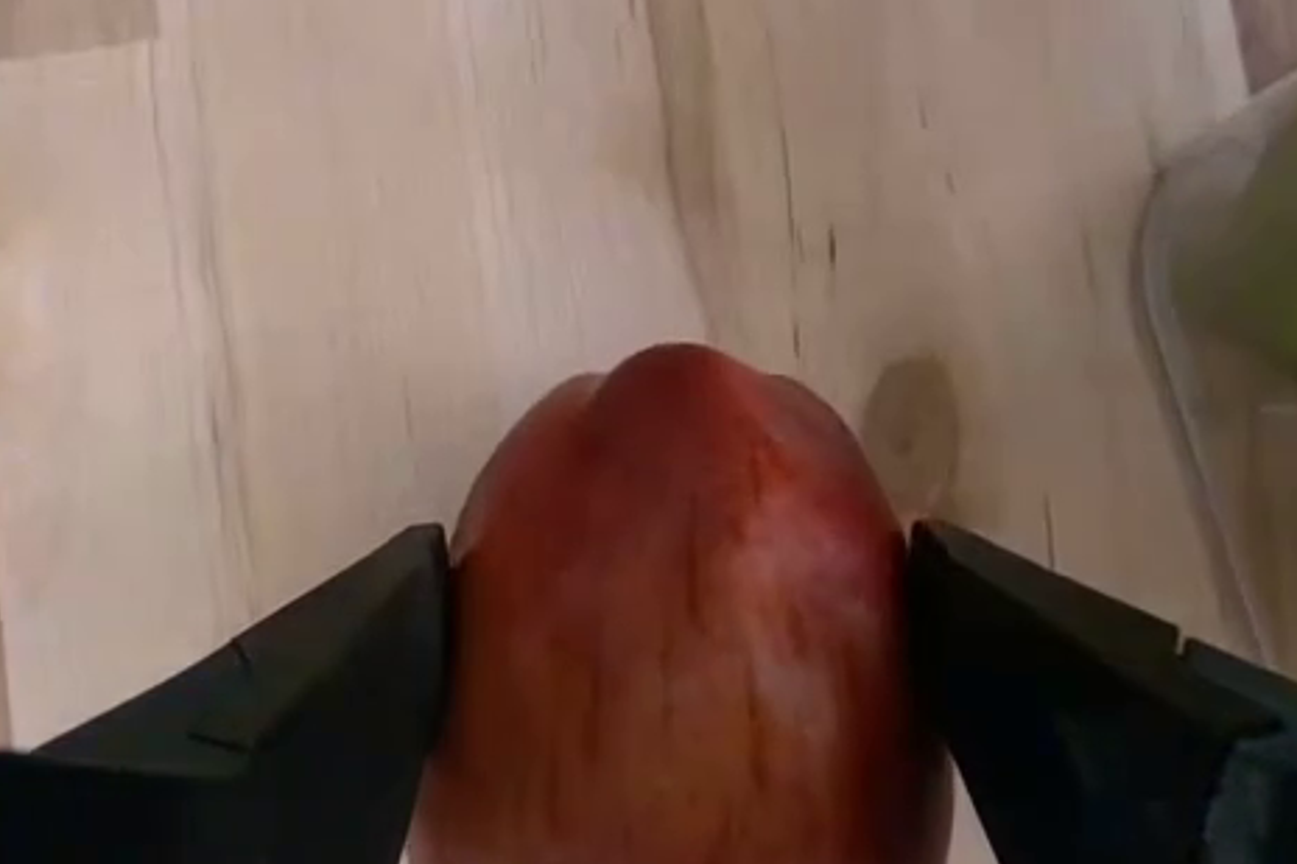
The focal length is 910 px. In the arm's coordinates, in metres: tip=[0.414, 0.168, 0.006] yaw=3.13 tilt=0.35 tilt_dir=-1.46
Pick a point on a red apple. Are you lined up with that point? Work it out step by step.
Red apple: pixel (672, 636)
Spot straight below the gripper: (694, 567)
Gap right in the image ≈ -0.004 m
Gap up in the image ≈ -0.001 m
Image right, in the arm's axes = (cos(yaw), sin(yaw)) = (cos(3.13), sin(3.13)) = (-1.000, 0.012)
Image up, in the arm's axes = (-sin(yaw), cos(yaw)) = (-0.012, -1.000)
Move = gap right · image right + gap up · image up = -0.004 · (-1.000, 0.012) + (-0.001) · (-0.012, -1.000) = (0.004, 0.001) m
Target = tip + move = (0.414, 0.168) + (0.004, 0.001) = (0.418, 0.169) m
Length of the move = √(0.004² + 0.001²) = 0.004 m
Lined up (within 0.02 m)? 0.004 < 0.02, so yes
